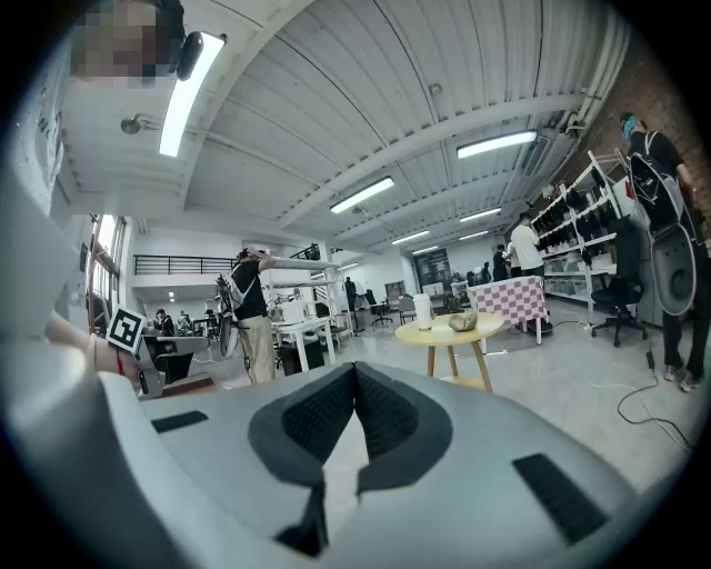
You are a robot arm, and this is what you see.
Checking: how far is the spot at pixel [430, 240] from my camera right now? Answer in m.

Looks like 5.37 m.

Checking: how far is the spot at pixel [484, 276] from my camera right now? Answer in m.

Looks like 4.73 m.

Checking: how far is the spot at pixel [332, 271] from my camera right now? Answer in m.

Looks like 4.57 m.

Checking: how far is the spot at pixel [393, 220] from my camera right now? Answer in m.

Looks like 4.60 m.

